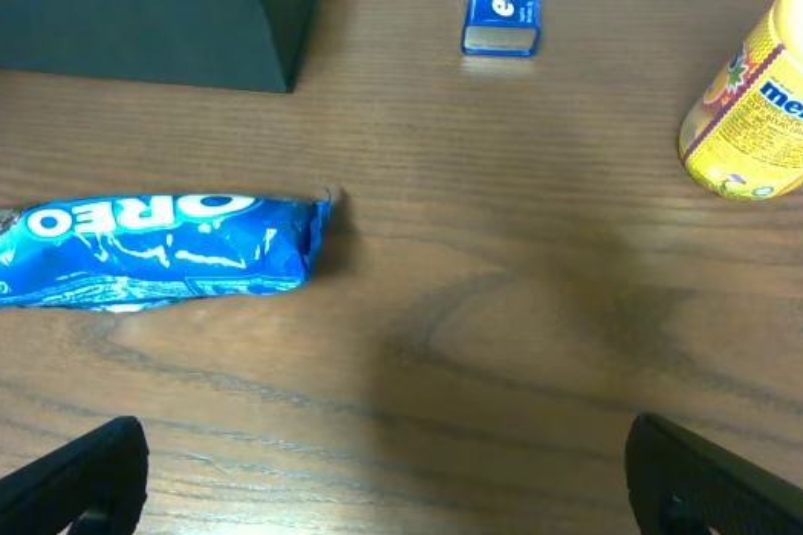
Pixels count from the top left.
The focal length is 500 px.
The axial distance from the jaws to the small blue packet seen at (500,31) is 20.7 centimeters.
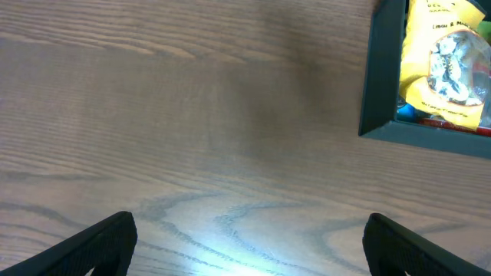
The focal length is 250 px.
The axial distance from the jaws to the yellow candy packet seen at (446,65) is 19.8 centimeters.
